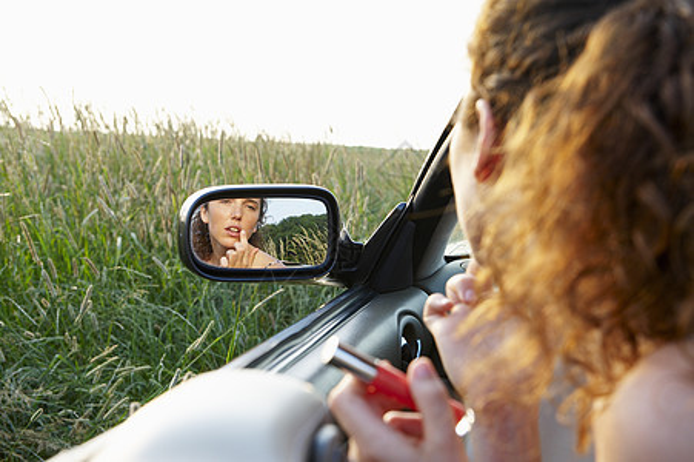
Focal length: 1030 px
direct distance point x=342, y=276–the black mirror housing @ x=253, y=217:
0.15 meters
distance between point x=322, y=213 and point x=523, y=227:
0.68 meters
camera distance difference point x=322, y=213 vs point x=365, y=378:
0.60 meters
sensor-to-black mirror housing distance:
1.35 meters
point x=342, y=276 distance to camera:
1.41 meters
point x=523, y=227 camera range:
0.71 meters
